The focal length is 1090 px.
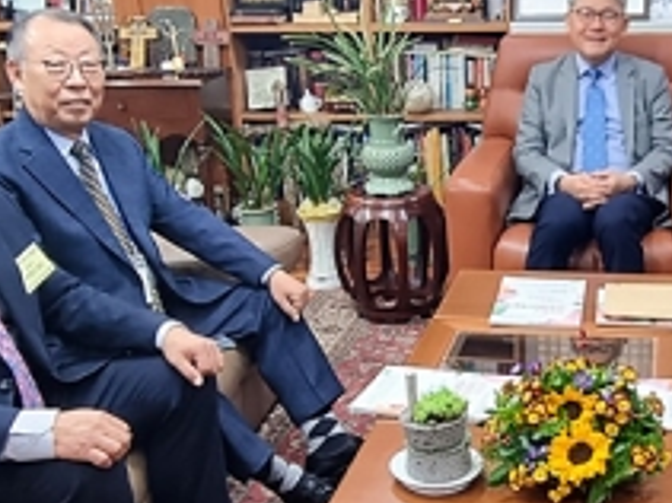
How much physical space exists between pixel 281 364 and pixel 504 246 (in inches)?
34.3

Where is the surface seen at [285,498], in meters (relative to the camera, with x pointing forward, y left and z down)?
(2.60, 0.11, 0.57)

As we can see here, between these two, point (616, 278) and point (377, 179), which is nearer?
point (616, 278)

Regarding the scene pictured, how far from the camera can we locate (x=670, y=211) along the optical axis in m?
3.23

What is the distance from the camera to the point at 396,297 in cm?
372

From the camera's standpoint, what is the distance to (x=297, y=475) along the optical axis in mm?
2590

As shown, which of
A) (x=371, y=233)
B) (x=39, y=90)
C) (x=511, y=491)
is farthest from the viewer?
(x=371, y=233)

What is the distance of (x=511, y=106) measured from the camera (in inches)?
147

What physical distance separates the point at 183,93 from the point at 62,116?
1.99m

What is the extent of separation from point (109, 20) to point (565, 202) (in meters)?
2.42

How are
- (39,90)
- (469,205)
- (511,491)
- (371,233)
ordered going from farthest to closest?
(371,233) → (469,205) → (39,90) → (511,491)

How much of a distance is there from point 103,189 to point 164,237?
0.86 ft

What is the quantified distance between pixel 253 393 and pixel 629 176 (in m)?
1.29

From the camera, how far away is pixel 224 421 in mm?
2527

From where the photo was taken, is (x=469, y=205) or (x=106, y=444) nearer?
(x=106, y=444)

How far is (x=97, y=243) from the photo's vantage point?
256 cm

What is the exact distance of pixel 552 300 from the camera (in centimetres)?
263

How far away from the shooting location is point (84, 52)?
2519mm

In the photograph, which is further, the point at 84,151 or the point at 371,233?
the point at 371,233

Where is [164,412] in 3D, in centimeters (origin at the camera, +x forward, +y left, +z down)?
(224, 33, 32)

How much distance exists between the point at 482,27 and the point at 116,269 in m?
2.40

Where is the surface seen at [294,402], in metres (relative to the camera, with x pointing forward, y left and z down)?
(2.68, 0.09, 0.36)

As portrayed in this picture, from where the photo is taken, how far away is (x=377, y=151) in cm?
370
